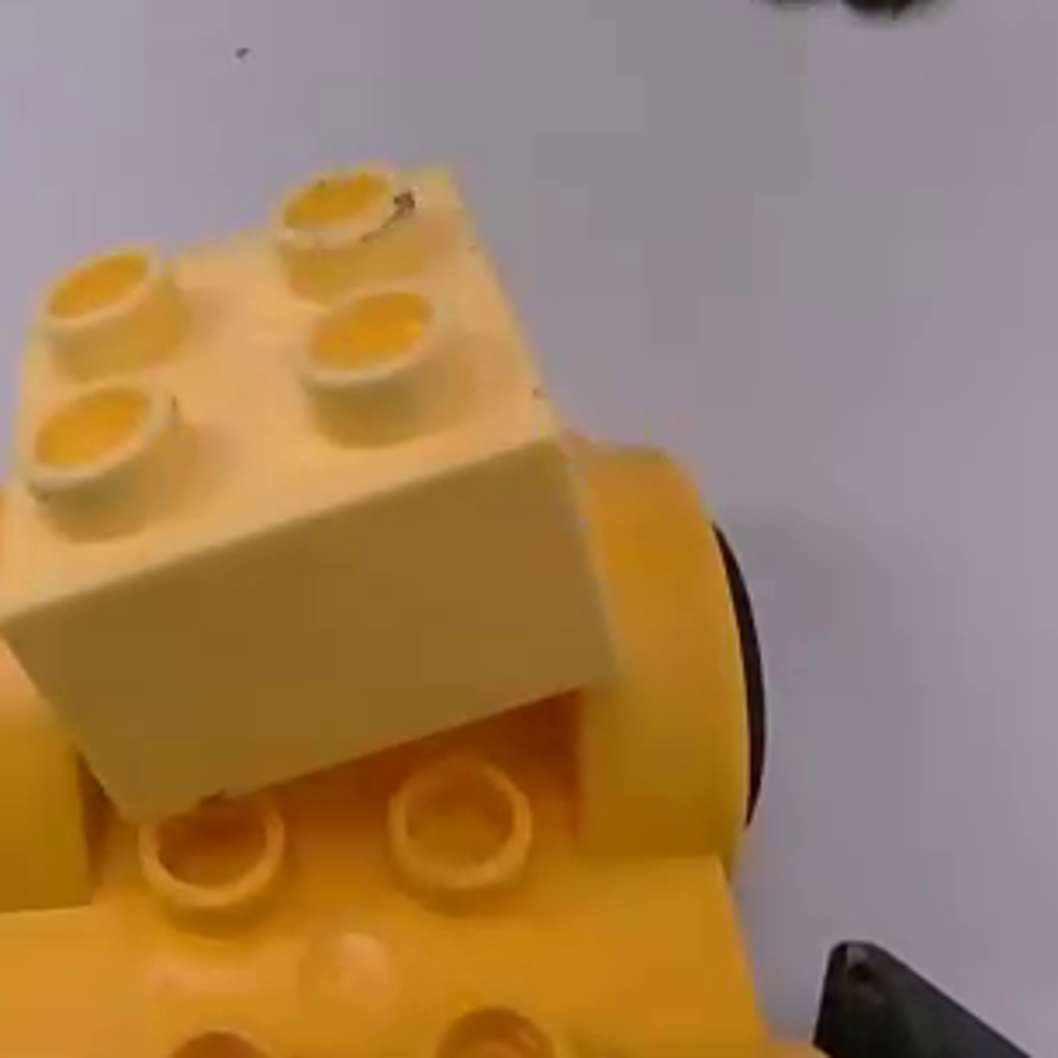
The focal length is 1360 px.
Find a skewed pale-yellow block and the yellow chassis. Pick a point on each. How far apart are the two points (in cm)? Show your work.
Skewed pale-yellow block: pixel (316, 589), depth ≈ 7.6 cm
Yellow chassis: pixel (344, 987), depth ≈ 8.4 cm
Offset in the image plane ≈ 2.5 cm
Depth offset = 8.4 − 7.6 = 0.8 cm
Distance = √(offset in the image plane² + depth offset²) = √(2.5² + 0.8²) = 2.6 cm
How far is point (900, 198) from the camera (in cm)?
16.8
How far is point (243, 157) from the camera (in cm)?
17.7
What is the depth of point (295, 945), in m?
0.086
